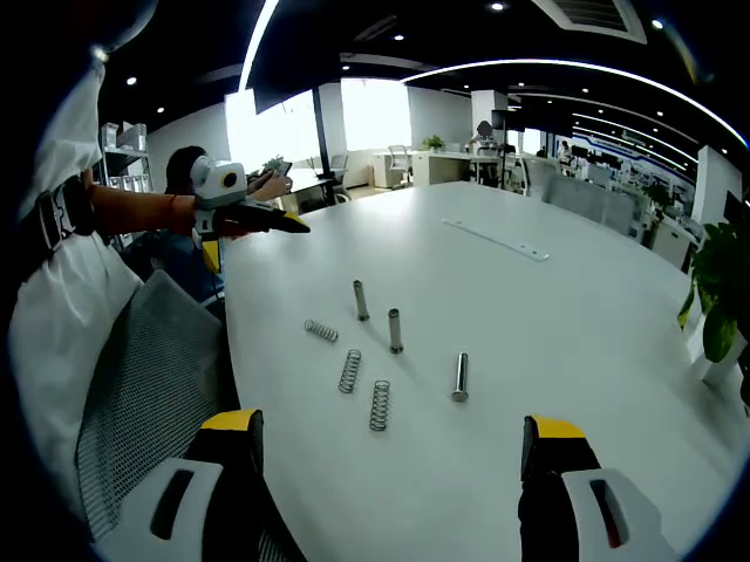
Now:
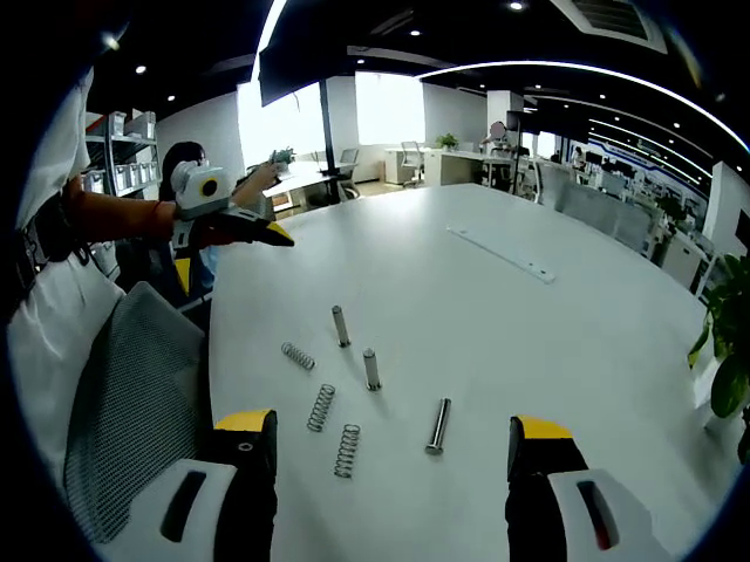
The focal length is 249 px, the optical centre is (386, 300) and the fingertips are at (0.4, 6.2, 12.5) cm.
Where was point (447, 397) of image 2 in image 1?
[463, 351]
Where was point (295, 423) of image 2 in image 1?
[326, 387]
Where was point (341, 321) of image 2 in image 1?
[361, 295]
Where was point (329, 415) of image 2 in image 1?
[358, 377]
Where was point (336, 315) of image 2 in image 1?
[357, 289]
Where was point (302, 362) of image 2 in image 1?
[326, 335]
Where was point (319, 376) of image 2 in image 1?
[343, 346]
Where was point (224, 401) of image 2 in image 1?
[247, 376]
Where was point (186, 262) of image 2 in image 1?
[215, 245]
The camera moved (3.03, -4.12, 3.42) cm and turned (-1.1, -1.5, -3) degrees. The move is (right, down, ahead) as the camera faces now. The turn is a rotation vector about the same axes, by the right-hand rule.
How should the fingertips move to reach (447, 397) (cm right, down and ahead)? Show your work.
Same point in image 1: (463, 351)
Lens distortion: too large to triangulate
Estimated depth ≈ 24.6 cm
Right of the camera ≈ 6.5 cm
Down from the camera ≈ 10.3 cm
Offset = (right, down, depth) - fingertips = (6.5, 10.3, 24.6) - (0.4, 6.2, 12.5) = (6.1, 4.1, 12.1) cm
Would closing now pinch that exact spot? no
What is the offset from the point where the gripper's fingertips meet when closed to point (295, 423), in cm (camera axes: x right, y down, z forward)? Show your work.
Same point in image 1: (326, 387)
Lens distortion: too large to triangulate
Estimated depth ≈ 22.5 cm
Right of the camera ≈ -9.4 cm
Down from the camera ≈ 12.8 cm
Offset = (right, down, depth) - fingertips = (-9.4, 12.8, 22.5) - (0.4, 6.2, 12.5) = (-9.8, 6.6, 10.0) cm
Would closing now pinch that exact spot? no
